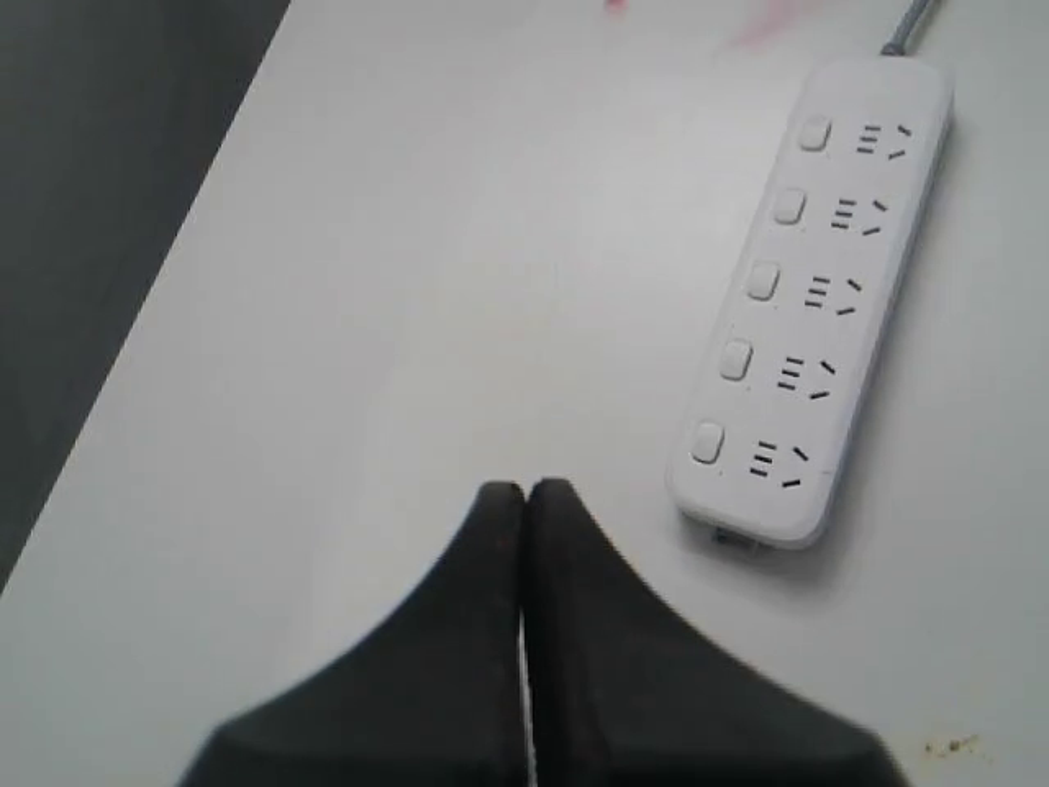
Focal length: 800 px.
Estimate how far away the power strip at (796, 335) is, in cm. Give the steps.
True size ≈ 24.7 cm
Edges: (734, 532), (884, 58)
Size in pixels = sqrt((884 - 734)^2 + (532 - 58)^2) = 497 px
Distance = focal length * true size / size in pixels = 800 * 24.7 / 497 = 39.8 cm
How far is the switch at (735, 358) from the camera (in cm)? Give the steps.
True size ≈ 2.0 cm
Edges: (729, 379), (742, 340)
Size in pixels = sqrt((742 - 729)^2 + (379 - 340)^2) = 41 px
Distance = focal length * true size / size in pixels = 800 * 2.0 / 41 = 39.0 cm
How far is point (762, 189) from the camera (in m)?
0.442
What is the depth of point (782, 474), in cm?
35.5
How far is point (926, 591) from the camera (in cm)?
34.3
